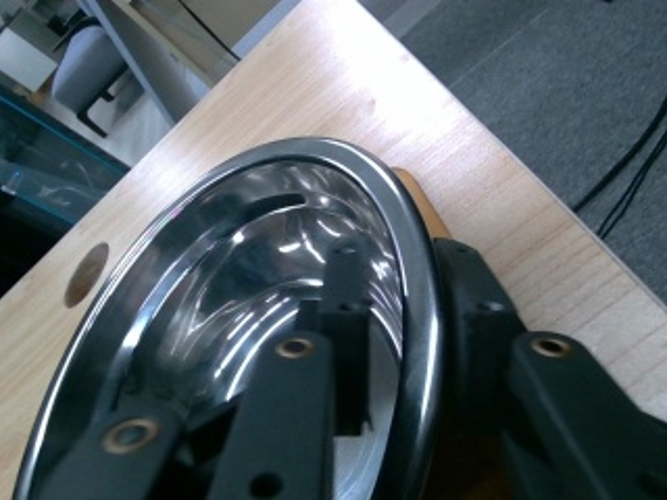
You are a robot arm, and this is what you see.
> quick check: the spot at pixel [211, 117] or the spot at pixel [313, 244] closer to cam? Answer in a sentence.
Of the spot at pixel [313, 244] and the spot at pixel [211, 117], the one nearer the lens is the spot at pixel [313, 244].
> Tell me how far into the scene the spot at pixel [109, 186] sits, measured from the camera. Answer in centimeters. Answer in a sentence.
Judging by eye, the spot at pixel [109, 186] is 182.8 cm from the camera.
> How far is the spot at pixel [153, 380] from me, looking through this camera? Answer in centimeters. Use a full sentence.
The distance from the camera to the spot at pixel [153, 380] comes out to 17.5 cm.
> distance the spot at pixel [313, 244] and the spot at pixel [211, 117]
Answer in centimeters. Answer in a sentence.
Measured point to point, the spot at pixel [313, 244] and the spot at pixel [211, 117] are 18.7 cm apart.
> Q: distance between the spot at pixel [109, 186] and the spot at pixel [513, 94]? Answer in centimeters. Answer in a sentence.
The spot at pixel [513, 94] lies at a distance from the spot at pixel [109, 186] of about 152.3 cm.
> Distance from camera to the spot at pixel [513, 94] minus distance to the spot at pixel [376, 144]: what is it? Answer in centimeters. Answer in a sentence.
Taking the spot at pixel [376, 144] as the reference, the spot at pixel [513, 94] is farther away by 87.0 cm.
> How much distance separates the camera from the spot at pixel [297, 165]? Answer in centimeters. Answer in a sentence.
The spot at pixel [297, 165] has a depth from the camera of 15.4 cm.
